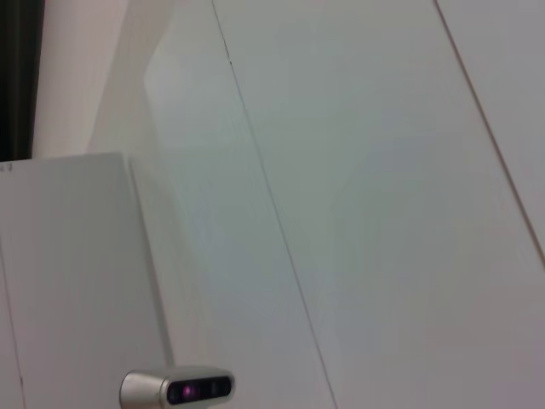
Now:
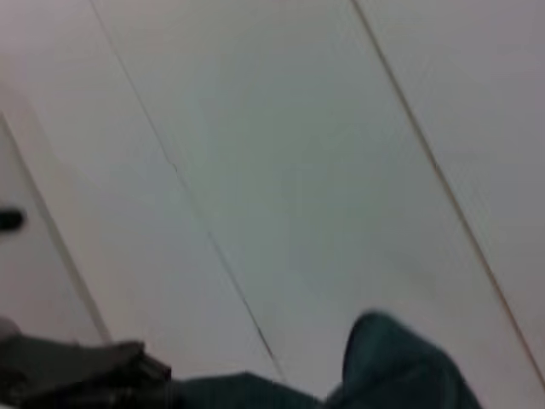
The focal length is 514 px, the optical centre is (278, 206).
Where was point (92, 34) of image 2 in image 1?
[245, 144]
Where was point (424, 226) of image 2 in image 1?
out of view
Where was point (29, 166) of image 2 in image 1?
[156, 244]
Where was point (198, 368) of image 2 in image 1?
out of view
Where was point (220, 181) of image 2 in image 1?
[338, 289]
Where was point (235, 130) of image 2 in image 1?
[363, 244]
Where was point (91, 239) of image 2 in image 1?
[198, 320]
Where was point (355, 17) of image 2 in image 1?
[499, 165]
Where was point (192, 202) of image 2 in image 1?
[307, 303]
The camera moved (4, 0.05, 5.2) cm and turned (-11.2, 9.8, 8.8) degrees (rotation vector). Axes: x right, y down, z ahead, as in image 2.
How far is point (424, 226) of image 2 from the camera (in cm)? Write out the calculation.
Match in image 1: out of view, so can't triangulate
Estimated depth ≈ 44.4 cm
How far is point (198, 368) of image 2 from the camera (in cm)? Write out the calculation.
Match in image 1: out of view, so can't triangulate
Estimated depth ≈ 91.5 cm
